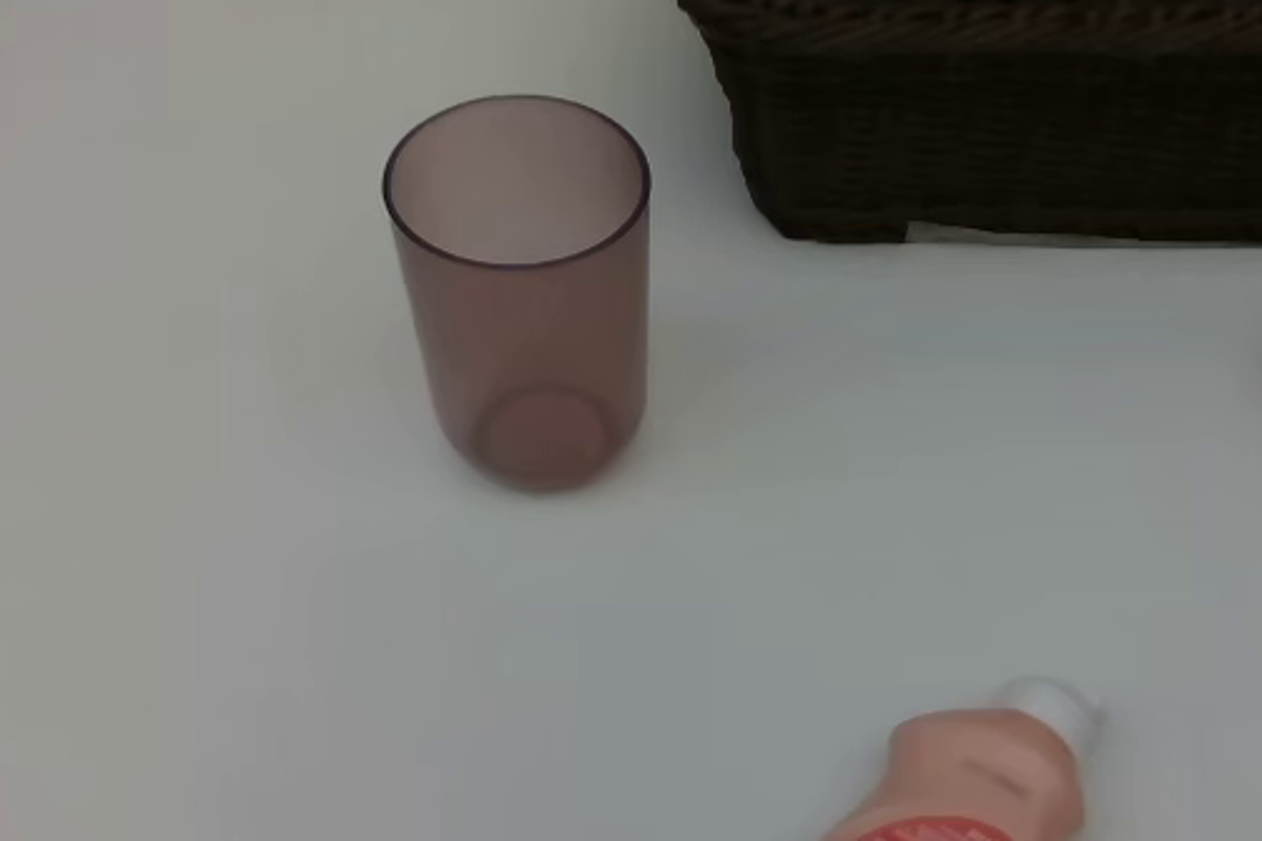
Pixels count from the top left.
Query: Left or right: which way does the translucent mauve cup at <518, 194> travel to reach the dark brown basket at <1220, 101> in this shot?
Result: right
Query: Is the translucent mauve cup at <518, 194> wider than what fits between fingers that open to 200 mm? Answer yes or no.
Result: no
